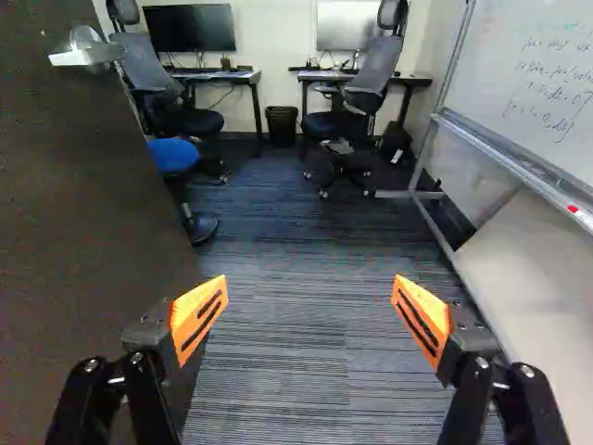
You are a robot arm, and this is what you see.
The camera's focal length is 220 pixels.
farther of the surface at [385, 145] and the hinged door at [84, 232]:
the surface at [385, 145]
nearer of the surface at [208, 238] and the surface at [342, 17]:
the surface at [208, 238]
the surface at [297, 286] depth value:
120 cm
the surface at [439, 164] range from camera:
185 cm
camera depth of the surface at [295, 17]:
209 cm
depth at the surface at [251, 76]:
210 cm
